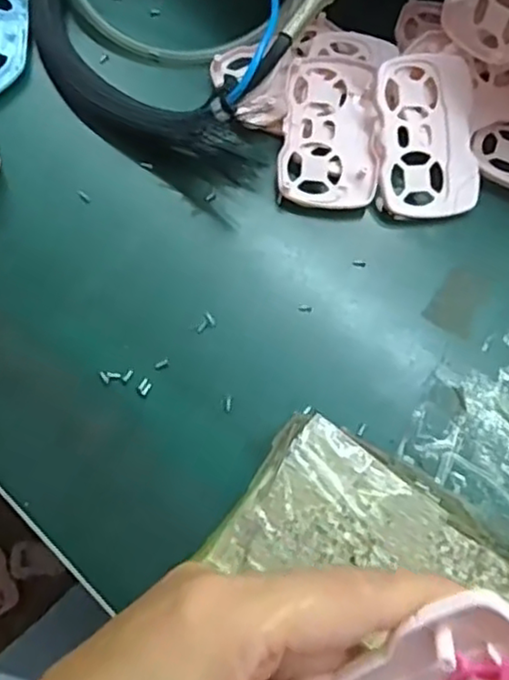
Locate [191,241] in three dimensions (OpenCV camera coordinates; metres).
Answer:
(-0.035, -0.054, 0.347)

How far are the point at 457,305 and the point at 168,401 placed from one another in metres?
0.159

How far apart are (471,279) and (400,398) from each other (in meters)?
0.079

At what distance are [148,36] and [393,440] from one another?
0.278 meters

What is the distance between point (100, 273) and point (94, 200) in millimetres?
44

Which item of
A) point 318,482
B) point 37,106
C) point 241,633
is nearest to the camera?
point 241,633

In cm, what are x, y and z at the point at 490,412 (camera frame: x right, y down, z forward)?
(11.5, 3.4, 33.5)

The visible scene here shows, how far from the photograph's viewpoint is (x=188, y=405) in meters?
0.321

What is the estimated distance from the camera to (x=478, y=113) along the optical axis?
0.363 m

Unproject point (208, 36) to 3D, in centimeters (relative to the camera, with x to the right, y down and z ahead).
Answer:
(-2.9, -19.3, 39.4)

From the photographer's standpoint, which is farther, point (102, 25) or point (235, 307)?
point (102, 25)

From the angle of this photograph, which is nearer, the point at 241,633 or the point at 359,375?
the point at 241,633

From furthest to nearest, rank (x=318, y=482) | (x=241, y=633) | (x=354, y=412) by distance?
(x=354, y=412) → (x=318, y=482) → (x=241, y=633)

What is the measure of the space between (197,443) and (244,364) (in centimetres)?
4.5

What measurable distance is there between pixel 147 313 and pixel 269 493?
0.108 m

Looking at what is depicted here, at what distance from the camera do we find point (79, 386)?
31.7 centimetres

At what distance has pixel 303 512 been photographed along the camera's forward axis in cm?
29.0

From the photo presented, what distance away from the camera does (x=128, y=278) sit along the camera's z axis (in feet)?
1.109

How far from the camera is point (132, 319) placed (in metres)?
0.332

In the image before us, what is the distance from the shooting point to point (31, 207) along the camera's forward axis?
348 millimetres

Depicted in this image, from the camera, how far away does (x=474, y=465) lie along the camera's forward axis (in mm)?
327

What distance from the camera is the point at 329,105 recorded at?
0.360 meters

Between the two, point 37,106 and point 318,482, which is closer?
point 318,482
